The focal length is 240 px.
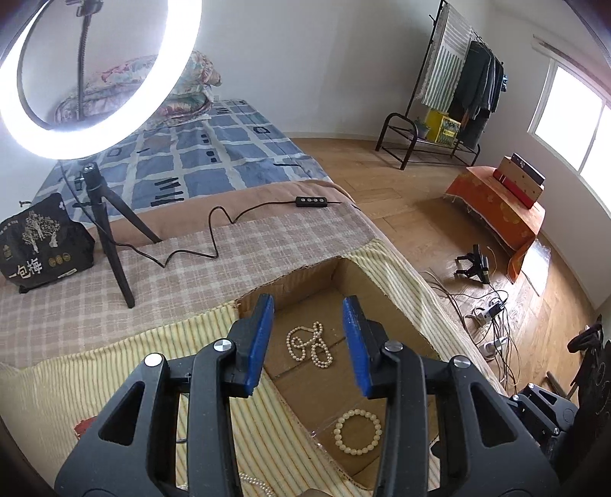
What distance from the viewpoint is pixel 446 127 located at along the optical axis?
1603 mm

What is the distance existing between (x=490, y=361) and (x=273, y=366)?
0.92 meters

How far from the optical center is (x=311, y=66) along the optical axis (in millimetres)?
1258

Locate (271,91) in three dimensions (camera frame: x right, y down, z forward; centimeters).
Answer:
(-22.8, -97.3, 129.5)

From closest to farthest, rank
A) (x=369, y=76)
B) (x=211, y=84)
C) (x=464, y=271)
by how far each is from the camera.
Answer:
(x=211, y=84), (x=464, y=271), (x=369, y=76)

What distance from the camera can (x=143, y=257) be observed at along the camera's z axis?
0.32 m

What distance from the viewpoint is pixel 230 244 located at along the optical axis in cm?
38.0

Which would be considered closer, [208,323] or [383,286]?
[208,323]

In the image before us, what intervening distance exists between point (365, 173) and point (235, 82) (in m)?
1.01

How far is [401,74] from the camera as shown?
1525mm

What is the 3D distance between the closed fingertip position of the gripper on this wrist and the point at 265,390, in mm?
175

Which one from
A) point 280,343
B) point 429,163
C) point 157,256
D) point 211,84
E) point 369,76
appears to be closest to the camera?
point 280,343

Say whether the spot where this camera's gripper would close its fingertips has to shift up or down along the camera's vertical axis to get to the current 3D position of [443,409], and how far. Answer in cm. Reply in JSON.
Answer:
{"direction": "down", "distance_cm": 2.1}

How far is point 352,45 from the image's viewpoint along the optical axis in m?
1.21

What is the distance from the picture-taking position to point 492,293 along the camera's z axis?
874 millimetres

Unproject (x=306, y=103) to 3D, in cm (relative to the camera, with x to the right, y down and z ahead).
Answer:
(0.0, -97.4, 146.9)

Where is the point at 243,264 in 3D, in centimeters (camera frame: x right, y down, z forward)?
(-9.8, 3.6, 35.8)

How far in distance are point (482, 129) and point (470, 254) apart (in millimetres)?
1598

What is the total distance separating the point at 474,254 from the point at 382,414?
3.080 feet

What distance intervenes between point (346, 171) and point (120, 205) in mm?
1298

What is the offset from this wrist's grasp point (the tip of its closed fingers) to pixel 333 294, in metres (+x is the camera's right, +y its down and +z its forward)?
(0.040, 0.042, 0.205)

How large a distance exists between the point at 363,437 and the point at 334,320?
0.16 meters

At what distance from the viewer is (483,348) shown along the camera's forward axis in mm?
631

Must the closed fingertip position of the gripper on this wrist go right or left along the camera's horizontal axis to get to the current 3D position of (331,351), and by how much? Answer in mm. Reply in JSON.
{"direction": "right", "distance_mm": 32}

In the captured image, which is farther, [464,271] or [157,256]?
[464,271]

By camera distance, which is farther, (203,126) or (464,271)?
(464,271)

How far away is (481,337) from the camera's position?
0.69 m
